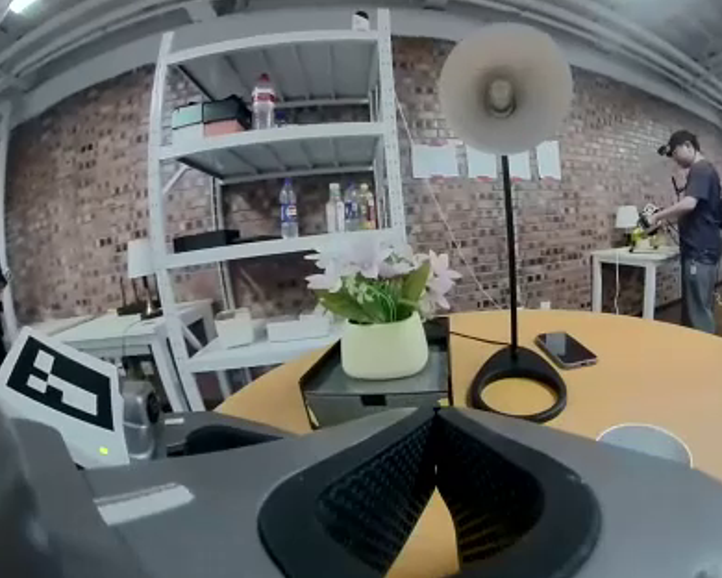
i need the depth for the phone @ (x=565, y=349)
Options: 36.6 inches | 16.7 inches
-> 16.7 inches
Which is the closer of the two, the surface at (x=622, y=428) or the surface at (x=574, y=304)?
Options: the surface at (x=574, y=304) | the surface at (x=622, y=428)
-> the surface at (x=622, y=428)
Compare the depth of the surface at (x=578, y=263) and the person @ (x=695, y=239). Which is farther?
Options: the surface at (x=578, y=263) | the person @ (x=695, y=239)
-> the surface at (x=578, y=263)
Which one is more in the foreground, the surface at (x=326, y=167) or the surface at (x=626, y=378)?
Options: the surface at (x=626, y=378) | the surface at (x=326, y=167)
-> the surface at (x=626, y=378)
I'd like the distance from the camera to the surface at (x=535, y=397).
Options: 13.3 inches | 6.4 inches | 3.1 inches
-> 13.3 inches
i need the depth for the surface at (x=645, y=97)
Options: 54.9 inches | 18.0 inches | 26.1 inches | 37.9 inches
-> 54.9 inches
